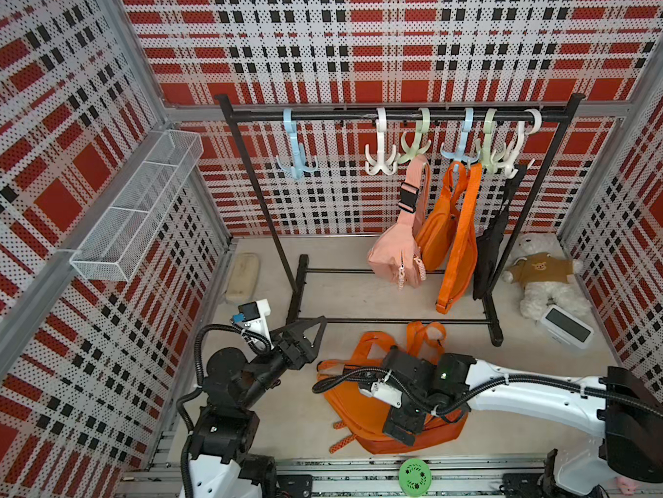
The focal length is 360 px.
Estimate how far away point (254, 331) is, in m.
0.632
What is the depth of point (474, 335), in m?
0.979
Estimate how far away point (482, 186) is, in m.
1.144
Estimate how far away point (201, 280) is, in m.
1.135
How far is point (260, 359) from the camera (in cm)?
62.6
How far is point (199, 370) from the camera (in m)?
0.521
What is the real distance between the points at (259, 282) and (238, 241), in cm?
21.2
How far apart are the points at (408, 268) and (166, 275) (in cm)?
64.4
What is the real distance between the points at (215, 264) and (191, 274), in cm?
15.7
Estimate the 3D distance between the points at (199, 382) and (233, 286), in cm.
59.4
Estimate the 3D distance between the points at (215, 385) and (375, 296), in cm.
63.6
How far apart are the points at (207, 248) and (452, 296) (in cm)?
80.5
